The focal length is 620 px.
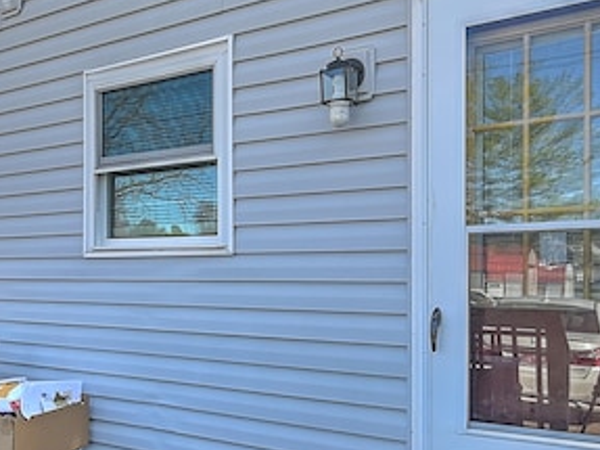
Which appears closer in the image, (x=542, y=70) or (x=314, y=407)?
(x=542, y=70)

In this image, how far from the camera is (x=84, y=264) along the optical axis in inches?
133

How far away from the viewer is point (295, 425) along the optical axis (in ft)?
8.66

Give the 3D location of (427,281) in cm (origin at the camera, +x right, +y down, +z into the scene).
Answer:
(49, 22, 235)

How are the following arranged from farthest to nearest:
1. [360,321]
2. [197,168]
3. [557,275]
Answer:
[197,168] → [360,321] → [557,275]

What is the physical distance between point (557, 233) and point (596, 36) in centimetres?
66

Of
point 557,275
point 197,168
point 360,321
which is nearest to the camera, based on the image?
point 557,275

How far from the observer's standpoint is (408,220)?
240cm

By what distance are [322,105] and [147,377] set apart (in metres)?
1.61

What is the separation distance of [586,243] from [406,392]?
33.7 inches

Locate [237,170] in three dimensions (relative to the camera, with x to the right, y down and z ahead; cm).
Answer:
(-29, -24, 285)

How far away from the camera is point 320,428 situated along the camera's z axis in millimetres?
2573

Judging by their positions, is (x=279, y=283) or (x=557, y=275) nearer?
(x=557, y=275)

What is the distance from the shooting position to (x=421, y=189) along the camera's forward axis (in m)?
2.38

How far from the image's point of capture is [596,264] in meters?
2.07

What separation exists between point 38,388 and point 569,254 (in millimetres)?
2429

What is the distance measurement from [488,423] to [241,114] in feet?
5.51

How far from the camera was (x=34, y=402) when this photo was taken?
2.85 metres

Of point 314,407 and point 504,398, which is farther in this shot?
point 314,407

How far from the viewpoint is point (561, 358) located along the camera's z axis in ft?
6.90

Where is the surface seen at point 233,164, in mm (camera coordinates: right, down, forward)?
(-307, -268, 2866)

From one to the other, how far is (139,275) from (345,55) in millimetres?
1498

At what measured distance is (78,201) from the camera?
3.42 metres
